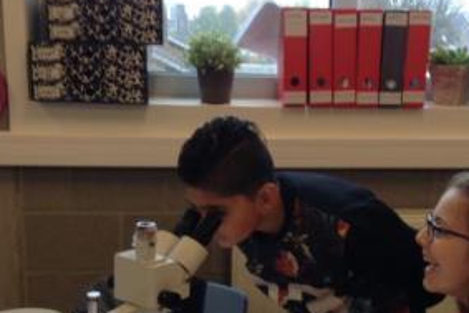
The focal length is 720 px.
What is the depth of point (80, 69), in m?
2.176
